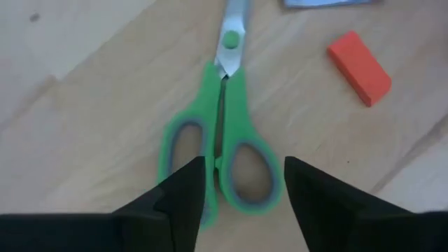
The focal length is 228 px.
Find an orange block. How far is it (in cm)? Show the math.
Position in the image: (358, 68)
Edges: (338, 39), (382, 97)
Span in the image = √((382 − 338)² + (97 − 39)²) = 73 px
True span ≈ 4.8 cm
Distance from the camera = focal length × true span / span in the image = 228 × 4.8 / 73 = 15.0 cm
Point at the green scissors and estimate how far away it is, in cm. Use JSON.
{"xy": [235, 120], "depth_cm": 13.4}
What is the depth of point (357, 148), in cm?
15.2
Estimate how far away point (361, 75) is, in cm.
14.6
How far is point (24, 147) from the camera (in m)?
0.13
